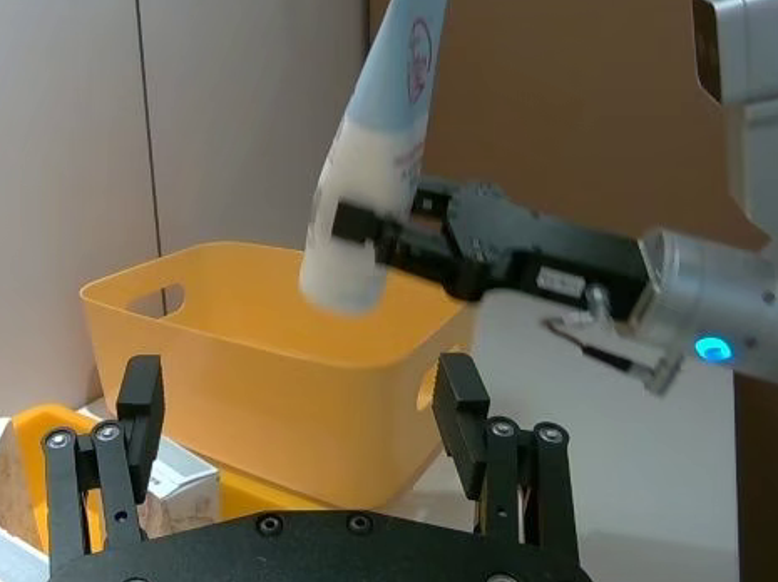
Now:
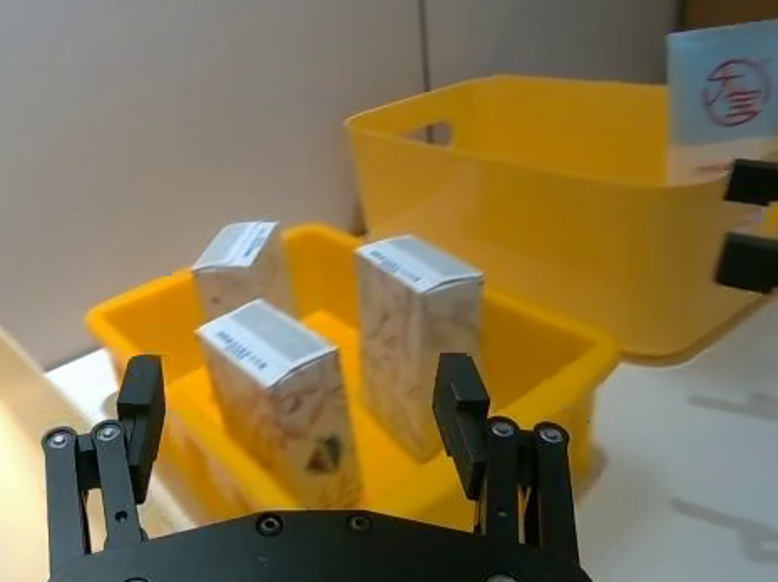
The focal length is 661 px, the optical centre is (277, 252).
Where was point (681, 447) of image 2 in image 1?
out of view
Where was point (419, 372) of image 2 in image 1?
hidden
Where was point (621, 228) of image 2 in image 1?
[333, 401]
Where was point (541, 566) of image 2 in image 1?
on the gripper
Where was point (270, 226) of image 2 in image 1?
[2, 423]
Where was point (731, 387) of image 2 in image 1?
hidden
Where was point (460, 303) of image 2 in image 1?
[200, 501]
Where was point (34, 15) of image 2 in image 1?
out of view
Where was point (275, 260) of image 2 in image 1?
[7, 459]
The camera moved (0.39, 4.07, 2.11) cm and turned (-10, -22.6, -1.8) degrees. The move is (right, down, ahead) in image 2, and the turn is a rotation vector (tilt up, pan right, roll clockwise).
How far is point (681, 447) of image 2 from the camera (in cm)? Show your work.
Match in image 1: out of view, so can't triangulate
Depth by eye ~ 32.8 cm
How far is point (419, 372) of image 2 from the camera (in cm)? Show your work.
Match in image 1: hidden, so can't triangulate
Depth by eye ~ 31.3 cm
